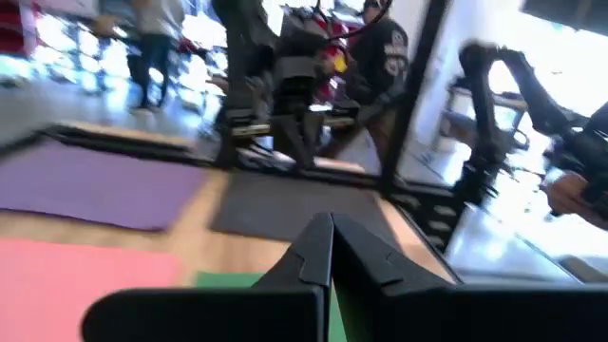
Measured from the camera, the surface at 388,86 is 24 inches away.
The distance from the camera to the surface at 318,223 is 4 inches.
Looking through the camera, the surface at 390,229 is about 23 inches away.
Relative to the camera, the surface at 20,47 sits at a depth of 143 inches.
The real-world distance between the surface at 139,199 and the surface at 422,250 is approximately 19 inches.
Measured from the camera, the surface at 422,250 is 21 inches away.
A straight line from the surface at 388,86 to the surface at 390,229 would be 11 inches long.
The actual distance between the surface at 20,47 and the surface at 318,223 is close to 202 inches.
